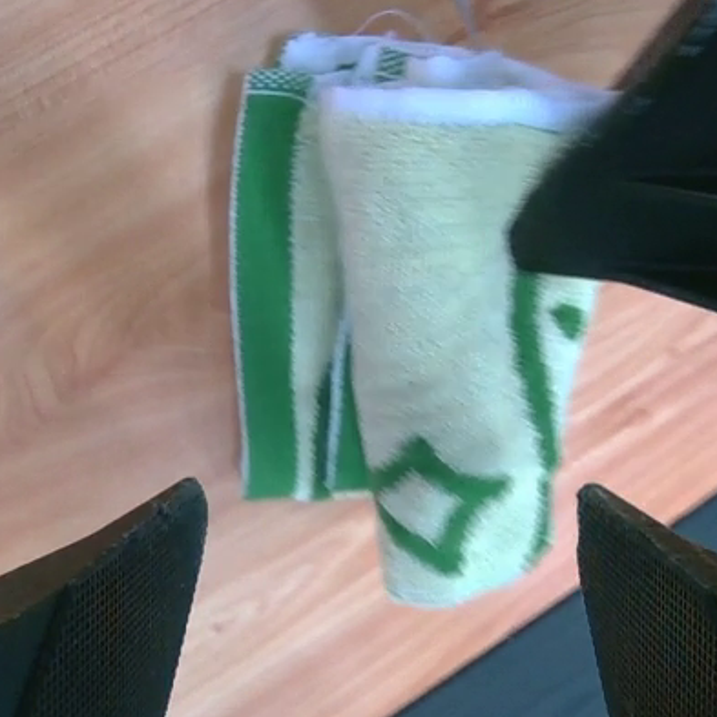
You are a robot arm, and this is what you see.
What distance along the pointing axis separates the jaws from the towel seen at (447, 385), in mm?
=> ~26 mm
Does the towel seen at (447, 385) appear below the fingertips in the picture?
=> No
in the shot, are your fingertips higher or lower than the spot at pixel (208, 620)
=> Higher
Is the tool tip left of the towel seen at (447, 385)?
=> Yes
